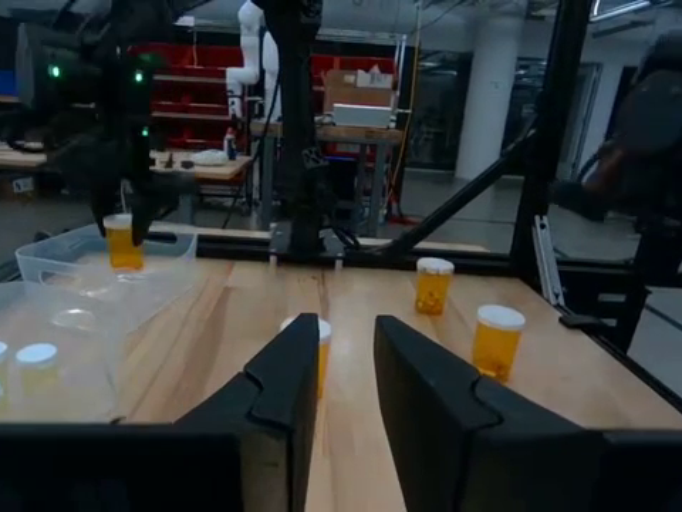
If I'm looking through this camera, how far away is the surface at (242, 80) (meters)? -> 2.580 meters
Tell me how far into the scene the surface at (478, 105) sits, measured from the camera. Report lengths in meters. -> 5.271 meters
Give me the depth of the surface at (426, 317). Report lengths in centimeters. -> 61.0 centimeters
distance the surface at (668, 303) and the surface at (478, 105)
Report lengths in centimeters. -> 282.1 centimeters
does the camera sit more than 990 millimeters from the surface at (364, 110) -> yes
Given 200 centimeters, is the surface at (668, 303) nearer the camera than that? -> no
